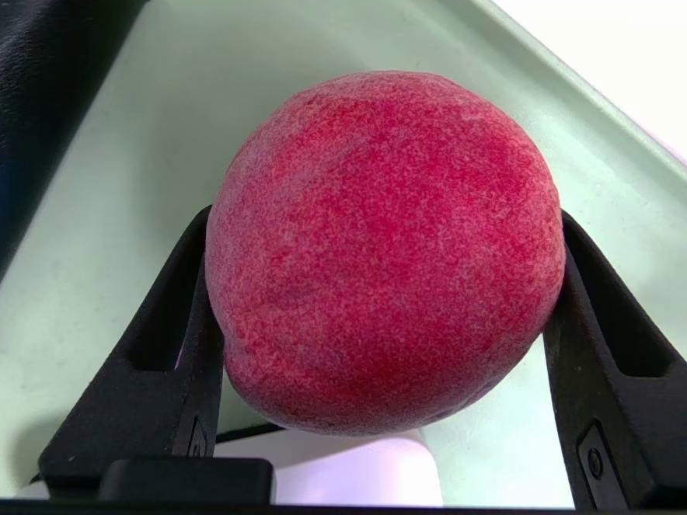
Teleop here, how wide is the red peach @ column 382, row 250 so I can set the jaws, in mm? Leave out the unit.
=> 64
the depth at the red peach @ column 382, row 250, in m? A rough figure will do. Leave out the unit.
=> 0.08
